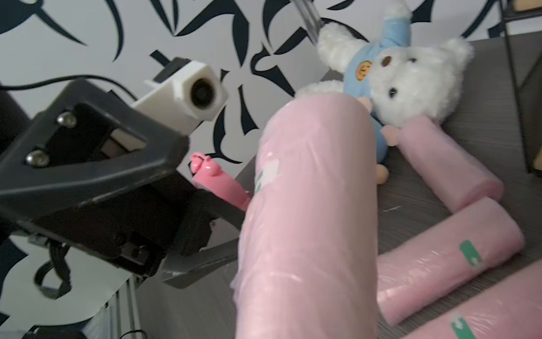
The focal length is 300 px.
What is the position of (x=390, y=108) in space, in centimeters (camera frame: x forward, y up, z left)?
(38.5, 7.6, -16.1)

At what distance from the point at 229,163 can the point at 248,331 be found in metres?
0.727

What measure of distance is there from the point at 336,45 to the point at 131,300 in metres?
0.631

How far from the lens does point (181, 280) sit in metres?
0.211

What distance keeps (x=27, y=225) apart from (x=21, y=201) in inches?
0.95

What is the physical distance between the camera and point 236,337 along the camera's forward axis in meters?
0.078

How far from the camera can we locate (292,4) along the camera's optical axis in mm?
779

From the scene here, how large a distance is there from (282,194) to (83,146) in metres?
0.127

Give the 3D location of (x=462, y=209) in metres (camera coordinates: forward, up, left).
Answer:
(0.261, -0.035, -0.183)

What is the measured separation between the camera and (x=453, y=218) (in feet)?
0.814

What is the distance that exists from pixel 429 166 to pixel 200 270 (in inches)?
10.04

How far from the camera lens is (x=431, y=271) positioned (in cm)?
23.3

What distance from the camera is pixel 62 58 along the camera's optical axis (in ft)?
2.033

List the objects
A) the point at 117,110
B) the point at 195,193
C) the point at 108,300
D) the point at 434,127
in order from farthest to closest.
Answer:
the point at 108,300
the point at 434,127
the point at 195,193
the point at 117,110

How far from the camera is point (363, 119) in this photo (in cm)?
9.5

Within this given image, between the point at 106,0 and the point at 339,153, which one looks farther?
the point at 106,0

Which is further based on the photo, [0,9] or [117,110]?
[0,9]

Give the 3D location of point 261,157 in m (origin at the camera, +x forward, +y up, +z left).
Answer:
(0.107, 0.004, 0.003)

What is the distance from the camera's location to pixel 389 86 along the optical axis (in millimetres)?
380

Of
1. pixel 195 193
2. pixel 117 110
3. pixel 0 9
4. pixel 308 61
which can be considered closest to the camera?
pixel 117 110

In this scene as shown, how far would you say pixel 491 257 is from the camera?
217 mm

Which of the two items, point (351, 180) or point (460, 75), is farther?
point (460, 75)

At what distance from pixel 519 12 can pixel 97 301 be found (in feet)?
2.837
